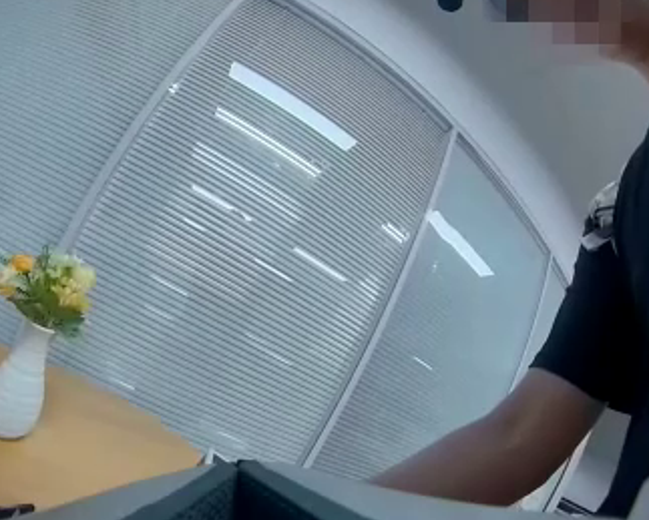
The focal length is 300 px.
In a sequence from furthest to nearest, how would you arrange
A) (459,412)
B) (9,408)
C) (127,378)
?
(459,412) > (127,378) > (9,408)

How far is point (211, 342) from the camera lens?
88.4 centimetres

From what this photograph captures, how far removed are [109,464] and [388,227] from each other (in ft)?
3.904

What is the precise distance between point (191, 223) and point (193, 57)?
2.037ft

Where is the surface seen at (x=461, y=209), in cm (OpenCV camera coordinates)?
(65.4, -24.4, 149.0)

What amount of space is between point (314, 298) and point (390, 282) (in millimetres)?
344

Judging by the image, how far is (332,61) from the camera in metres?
1.225

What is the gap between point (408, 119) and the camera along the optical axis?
138.1 cm

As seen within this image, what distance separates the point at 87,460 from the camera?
1.120 feet

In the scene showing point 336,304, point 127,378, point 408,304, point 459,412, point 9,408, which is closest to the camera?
point 9,408

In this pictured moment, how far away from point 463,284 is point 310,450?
101.1 centimetres

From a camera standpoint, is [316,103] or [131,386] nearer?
[131,386]

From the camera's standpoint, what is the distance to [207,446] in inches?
32.99

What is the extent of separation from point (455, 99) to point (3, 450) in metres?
2.102

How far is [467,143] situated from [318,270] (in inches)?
42.65

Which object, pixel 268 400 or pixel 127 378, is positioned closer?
pixel 127 378

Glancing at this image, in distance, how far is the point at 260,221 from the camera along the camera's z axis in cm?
100.0

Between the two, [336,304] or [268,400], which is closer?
[268,400]

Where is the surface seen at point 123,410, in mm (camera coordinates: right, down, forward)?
(-508, 395, 607)

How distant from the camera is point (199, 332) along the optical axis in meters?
0.868

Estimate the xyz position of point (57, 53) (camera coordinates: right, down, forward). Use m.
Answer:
(-0.846, -0.785, 0.702)

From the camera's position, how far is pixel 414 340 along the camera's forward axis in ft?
4.230

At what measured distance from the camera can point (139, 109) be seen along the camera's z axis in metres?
0.831
